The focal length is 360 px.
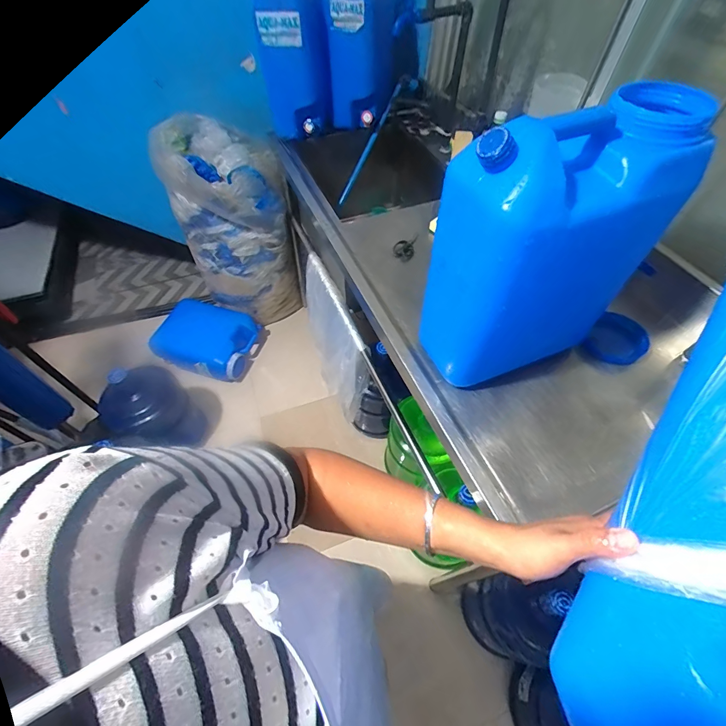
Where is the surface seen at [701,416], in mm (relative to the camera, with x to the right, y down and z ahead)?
(219, 35, 235)

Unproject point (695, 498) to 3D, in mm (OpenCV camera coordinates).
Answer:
(204, 83, 224)

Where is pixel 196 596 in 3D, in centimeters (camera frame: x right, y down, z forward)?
(-9.1, 12.8, 19.9)

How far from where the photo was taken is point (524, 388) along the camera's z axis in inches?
27.81

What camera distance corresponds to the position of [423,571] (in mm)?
1278

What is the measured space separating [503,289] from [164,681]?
19.38 inches

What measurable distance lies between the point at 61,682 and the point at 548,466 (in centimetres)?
65.2

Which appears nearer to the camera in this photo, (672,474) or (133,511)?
(133,511)

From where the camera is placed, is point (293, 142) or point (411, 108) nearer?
point (293, 142)

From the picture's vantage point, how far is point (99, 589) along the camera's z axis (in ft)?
0.557

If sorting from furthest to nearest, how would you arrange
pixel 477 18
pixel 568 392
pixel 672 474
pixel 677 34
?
pixel 477 18 → pixel 677 34 → pixel 568 392 → pixel 672 474

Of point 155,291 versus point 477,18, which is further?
point 155,291

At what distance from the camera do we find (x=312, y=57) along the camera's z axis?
1.198 m

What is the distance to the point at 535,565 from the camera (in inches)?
11.18

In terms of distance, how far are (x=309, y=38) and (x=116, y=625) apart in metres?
1.490

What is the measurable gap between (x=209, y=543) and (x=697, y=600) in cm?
28.4

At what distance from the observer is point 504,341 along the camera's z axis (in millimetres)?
574

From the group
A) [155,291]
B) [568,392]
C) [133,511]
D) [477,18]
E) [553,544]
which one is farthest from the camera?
[155,291]

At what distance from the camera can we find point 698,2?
0.746 meters

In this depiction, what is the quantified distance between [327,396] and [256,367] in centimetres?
42.4

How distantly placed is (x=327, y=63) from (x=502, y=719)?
2128mm

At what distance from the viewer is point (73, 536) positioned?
0.169 meters

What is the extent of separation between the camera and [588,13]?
38.03 inches
